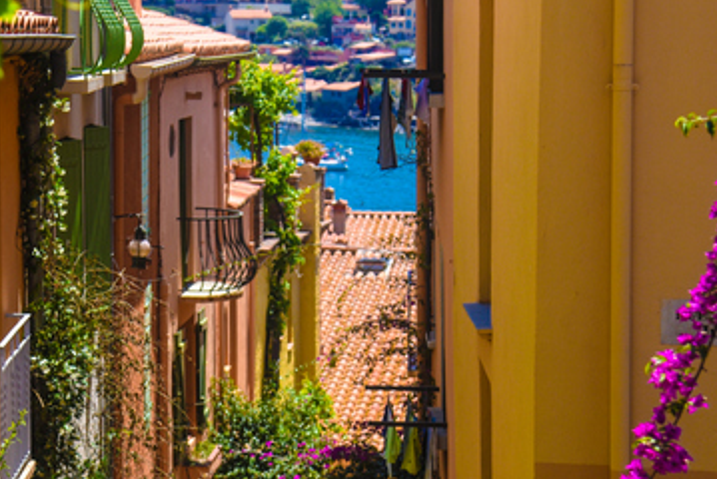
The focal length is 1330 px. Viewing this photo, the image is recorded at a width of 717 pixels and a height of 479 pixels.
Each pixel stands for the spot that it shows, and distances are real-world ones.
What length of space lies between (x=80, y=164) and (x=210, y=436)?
23.0 feet

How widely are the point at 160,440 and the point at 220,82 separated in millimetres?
7107

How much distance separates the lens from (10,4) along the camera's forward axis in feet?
5.51

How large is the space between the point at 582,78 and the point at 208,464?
12.9 meters

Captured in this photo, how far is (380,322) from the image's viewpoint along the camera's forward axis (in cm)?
1474

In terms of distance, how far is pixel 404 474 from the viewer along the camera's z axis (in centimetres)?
1204

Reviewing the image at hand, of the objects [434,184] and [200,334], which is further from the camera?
[200,334]

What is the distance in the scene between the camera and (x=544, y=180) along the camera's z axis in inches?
213

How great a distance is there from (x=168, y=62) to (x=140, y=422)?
152 inches

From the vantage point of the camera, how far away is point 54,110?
1080cm

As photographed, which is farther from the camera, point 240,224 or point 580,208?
point 240,224

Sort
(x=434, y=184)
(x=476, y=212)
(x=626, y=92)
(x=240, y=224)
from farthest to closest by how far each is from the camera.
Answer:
(x=240, y=224) > (x=434, y=184) > (x=476, y=212) > (x=626, y=92)

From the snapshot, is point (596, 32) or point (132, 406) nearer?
point (596, 32)

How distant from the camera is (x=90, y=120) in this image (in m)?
12.9

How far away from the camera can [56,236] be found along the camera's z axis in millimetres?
10825

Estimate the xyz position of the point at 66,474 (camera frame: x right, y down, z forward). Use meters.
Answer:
(-2.46, 1.98, 11.03)

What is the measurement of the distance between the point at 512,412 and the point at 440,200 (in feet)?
19.4

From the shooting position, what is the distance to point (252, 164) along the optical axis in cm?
2407

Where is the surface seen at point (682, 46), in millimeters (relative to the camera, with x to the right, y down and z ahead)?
(1238, -740, 5224)

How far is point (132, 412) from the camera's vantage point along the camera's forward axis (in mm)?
13346

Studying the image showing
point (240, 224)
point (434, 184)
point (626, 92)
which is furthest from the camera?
point (240, 224)

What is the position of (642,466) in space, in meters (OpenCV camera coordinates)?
(0.84, 0.67, 4.01)

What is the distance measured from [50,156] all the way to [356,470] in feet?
13.1
